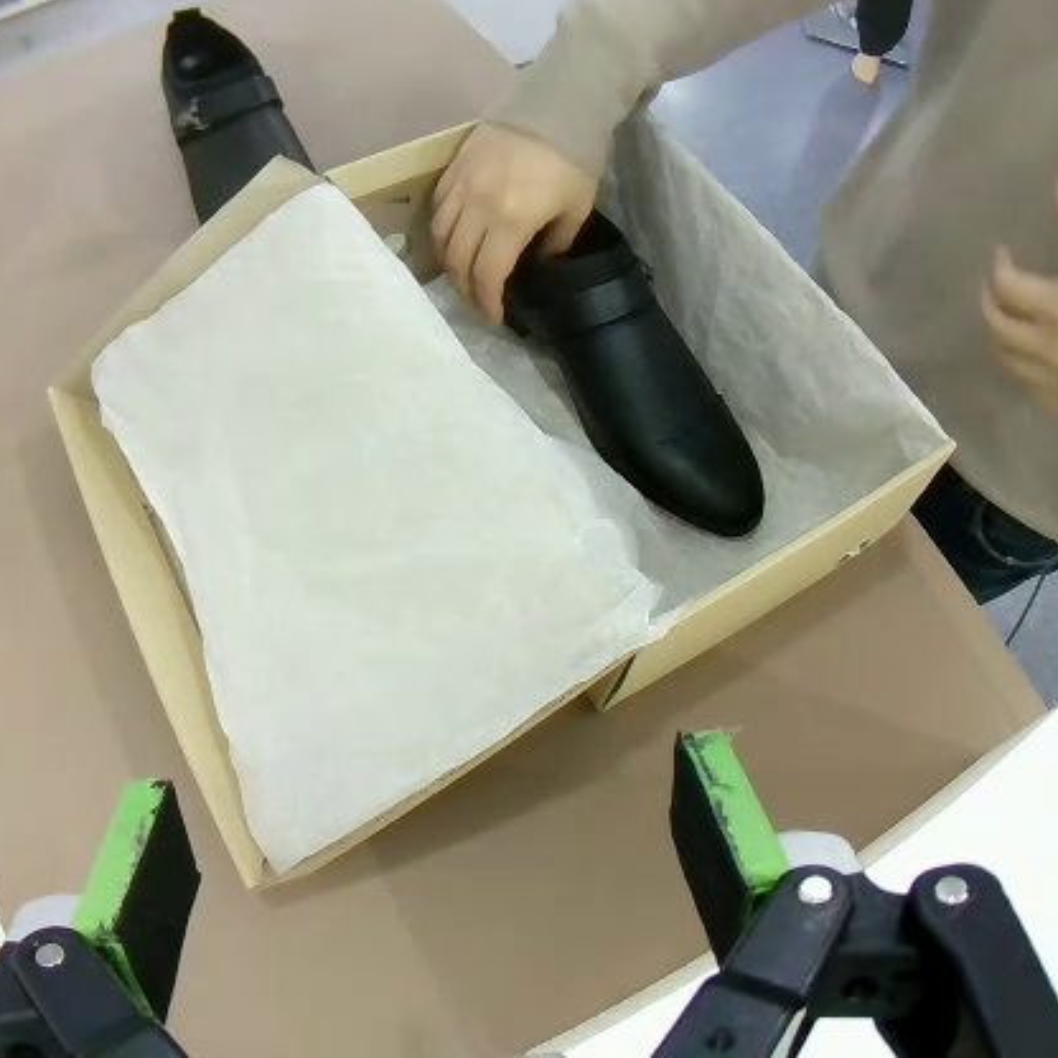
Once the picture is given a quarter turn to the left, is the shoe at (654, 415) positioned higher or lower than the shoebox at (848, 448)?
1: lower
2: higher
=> 1
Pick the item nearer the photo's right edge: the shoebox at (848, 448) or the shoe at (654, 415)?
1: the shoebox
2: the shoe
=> 1
